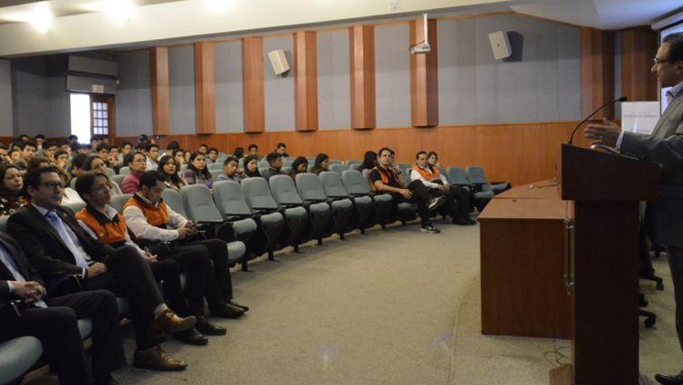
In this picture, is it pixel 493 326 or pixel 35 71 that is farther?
pixel 35 71

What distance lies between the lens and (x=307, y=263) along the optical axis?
16.6ft

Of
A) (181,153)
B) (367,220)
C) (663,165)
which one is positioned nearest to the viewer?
(663,165)

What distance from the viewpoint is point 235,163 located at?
628 centimetres

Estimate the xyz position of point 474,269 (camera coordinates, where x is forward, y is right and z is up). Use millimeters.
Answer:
(4665, 1099, -638)

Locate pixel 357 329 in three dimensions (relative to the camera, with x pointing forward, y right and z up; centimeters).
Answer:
(319, 9, -78)

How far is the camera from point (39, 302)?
2.27 meters

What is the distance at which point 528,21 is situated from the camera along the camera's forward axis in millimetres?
10384

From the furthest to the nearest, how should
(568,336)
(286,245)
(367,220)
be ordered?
(367,220) → (286,245) → (568,336)

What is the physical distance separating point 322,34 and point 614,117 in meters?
5.94

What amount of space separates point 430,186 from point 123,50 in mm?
10156

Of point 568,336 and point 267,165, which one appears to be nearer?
point 568,336

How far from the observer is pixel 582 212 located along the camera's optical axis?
6.57 ft

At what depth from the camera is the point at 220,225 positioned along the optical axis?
4284 millimetres

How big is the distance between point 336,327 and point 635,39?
8.35 m

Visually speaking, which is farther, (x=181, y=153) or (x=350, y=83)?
(x=350, y=83)

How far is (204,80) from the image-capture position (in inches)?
509

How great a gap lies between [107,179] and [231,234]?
1.31 meters

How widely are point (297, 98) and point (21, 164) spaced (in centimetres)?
650

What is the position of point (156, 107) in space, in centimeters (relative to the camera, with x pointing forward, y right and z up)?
(1352, -452, 208)

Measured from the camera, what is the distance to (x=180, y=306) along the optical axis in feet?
10.3

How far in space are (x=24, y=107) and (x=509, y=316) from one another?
44.3 feet

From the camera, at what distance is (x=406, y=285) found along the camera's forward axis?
420 centimetres
